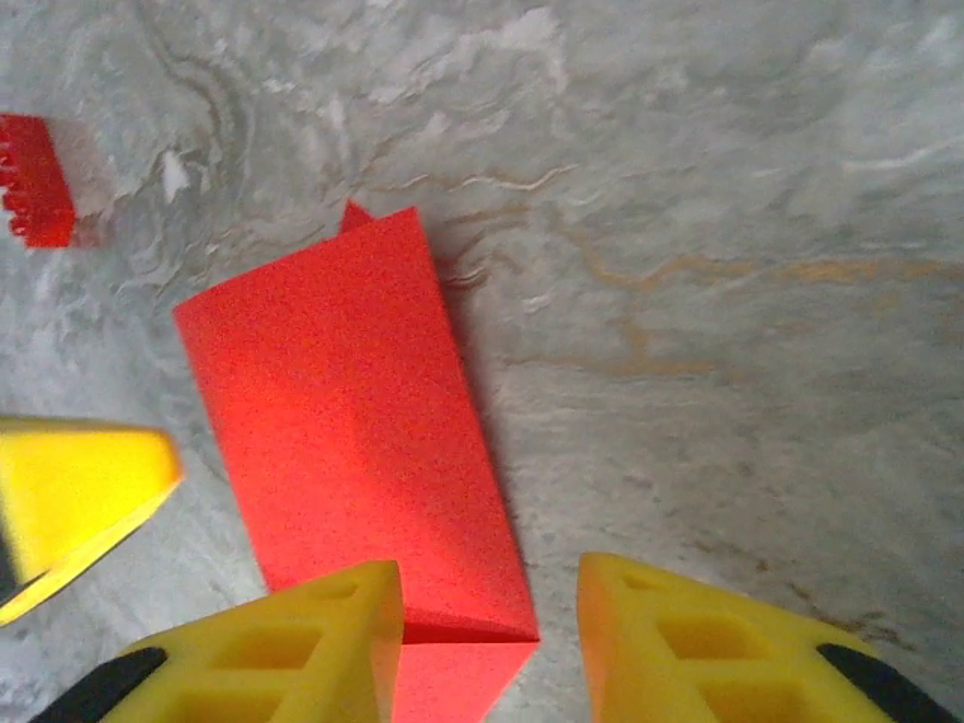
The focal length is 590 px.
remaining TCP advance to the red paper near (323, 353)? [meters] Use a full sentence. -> The remaining forward travel before the fingers are even with the red paper near (323, 353) is 0.052 meters.
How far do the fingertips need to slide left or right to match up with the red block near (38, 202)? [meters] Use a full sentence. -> The lateral offset of the red block near (38, 202) from the gripper fingertips is 0.223 meters left.
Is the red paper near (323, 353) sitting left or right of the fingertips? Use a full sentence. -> The side of the gripper that the red paper near (323, 353) is on is the left.
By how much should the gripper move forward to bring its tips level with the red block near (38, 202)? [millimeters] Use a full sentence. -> Looking down the gripper's axis, the fingertips are behind the red block near (38, 202) by 229 millimeters.
